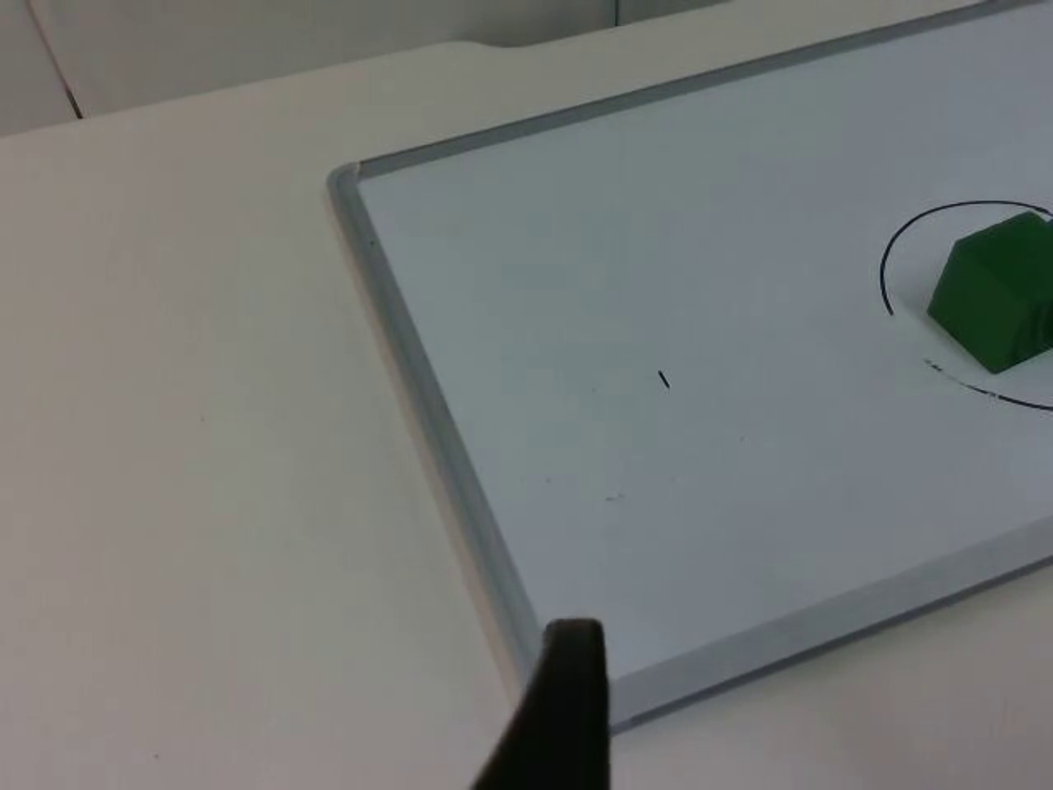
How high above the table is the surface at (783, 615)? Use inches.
0.0 in
